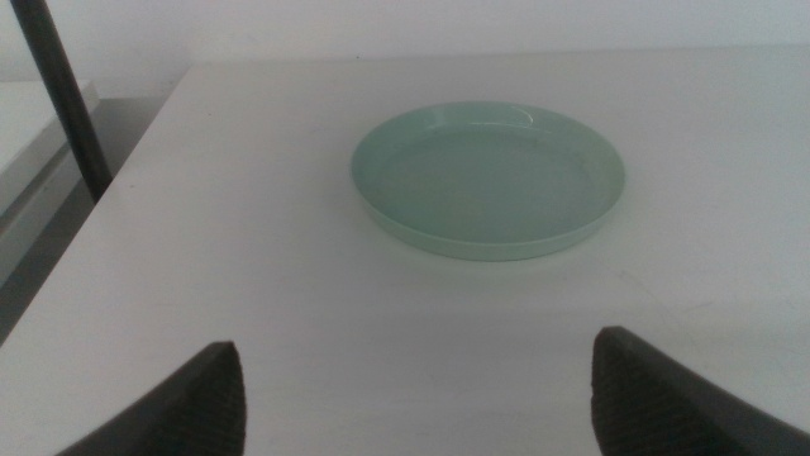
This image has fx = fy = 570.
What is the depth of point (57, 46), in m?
0.36
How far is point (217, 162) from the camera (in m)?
0.45
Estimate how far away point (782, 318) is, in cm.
30.0
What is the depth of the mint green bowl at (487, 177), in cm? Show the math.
True size ≈ 18.4 cm
Opposite edges: (353, 181), (623, 181)
Size in the image = 623 − 353 = 270 px
Depth = focal length × true size / size in the image = 570 × 18.4 / 270 = 38.8 cm
